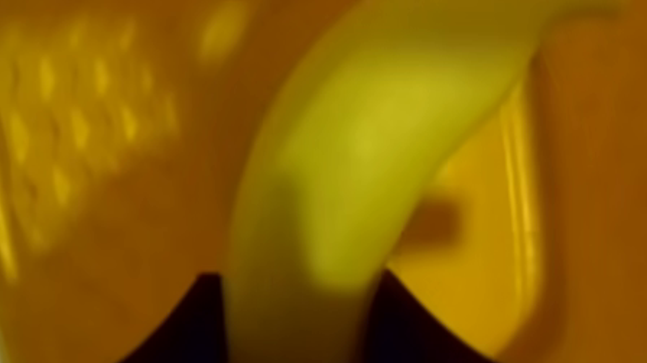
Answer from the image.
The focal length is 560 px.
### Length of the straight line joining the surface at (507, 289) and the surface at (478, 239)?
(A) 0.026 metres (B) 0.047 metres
(A)

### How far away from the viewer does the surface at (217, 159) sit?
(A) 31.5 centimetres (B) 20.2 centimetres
(B)

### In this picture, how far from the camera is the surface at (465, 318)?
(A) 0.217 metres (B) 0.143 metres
(A)

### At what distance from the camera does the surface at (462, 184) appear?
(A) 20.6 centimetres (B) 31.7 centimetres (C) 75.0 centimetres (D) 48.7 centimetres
(A)

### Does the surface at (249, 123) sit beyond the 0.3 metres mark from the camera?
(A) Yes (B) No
(B)

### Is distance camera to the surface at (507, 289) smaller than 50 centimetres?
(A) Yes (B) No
(A)

